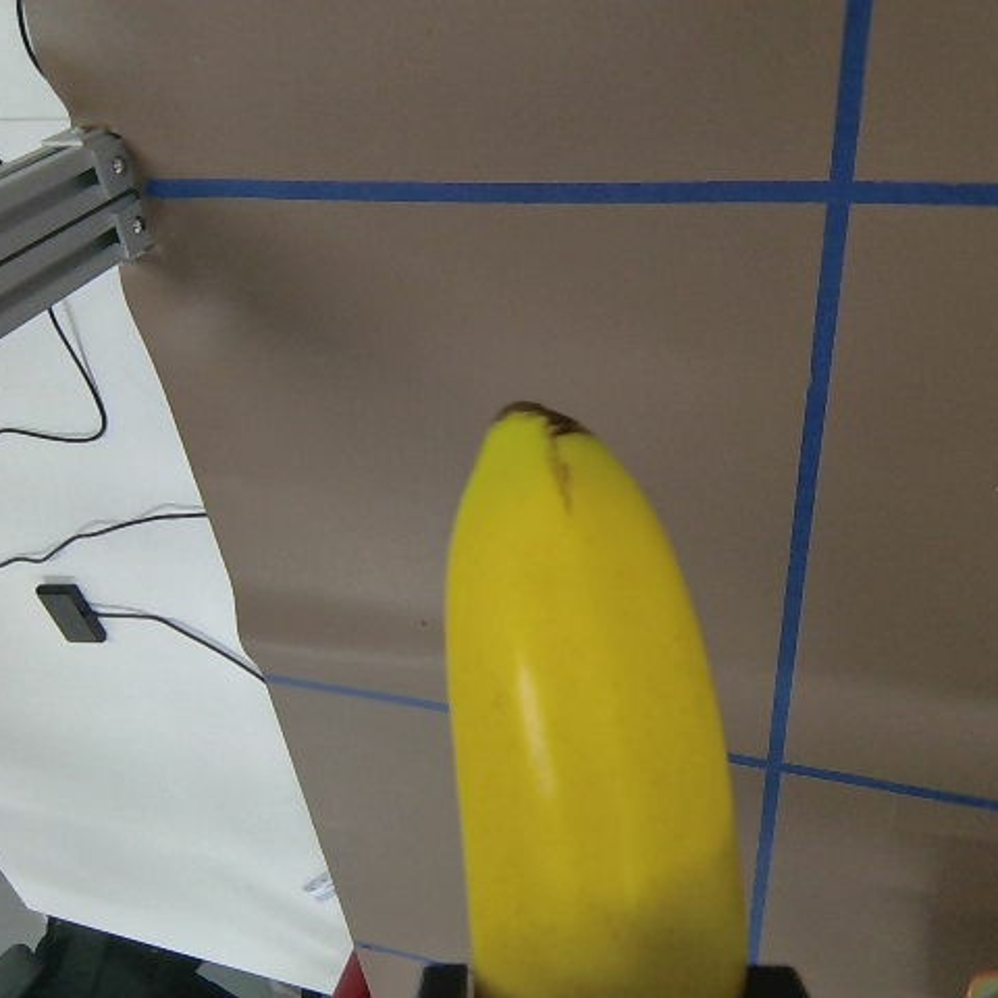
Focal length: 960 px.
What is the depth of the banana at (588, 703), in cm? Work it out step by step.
Real size: about 4.1 cm
Opposite edges: (451, 716), (714, 693)
Size in pixels = sqrt((714 - 451)^2 + (716 - 693)^2) = 264 px
Depth = focal length * real size / size in pixels = 960 * 4.1 / 264 = 14.9 cm
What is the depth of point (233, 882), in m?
1.241
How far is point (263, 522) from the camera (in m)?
0.661
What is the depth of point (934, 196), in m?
0.418
